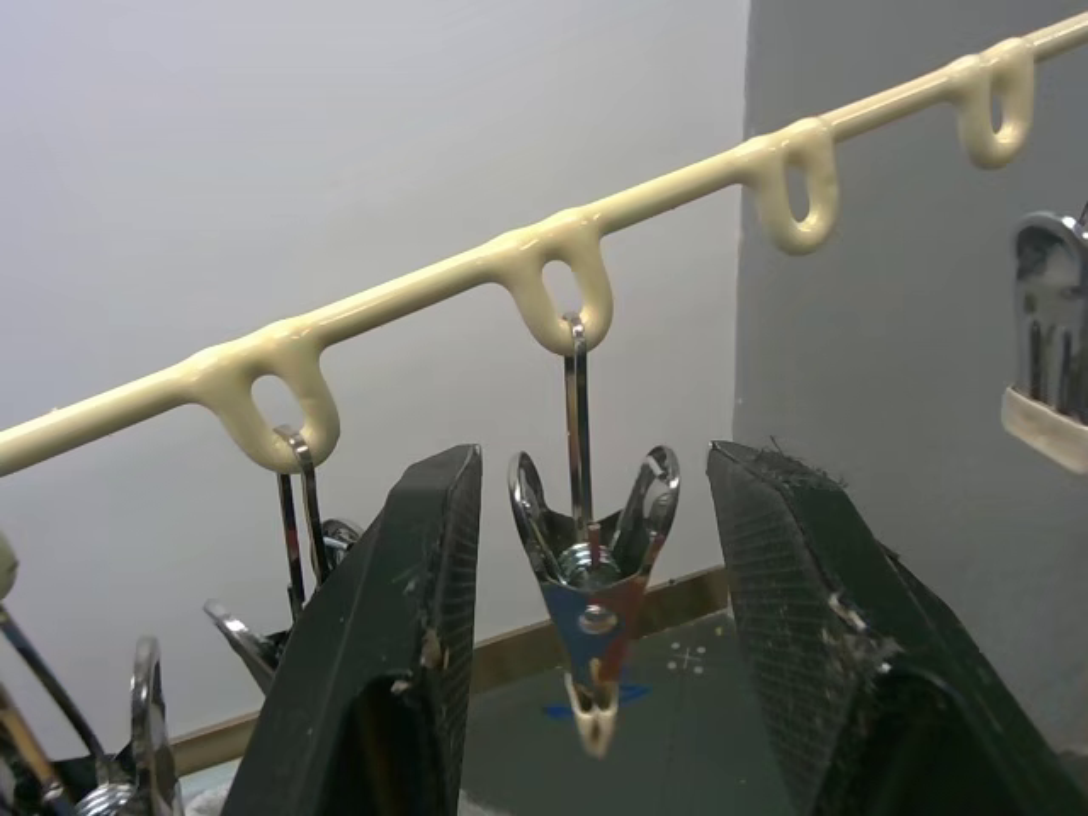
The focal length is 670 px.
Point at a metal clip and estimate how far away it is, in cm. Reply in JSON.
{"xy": [590, 565], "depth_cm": 11.8}
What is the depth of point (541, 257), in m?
0.110
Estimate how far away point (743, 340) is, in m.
0.930
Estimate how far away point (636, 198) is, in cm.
11.2
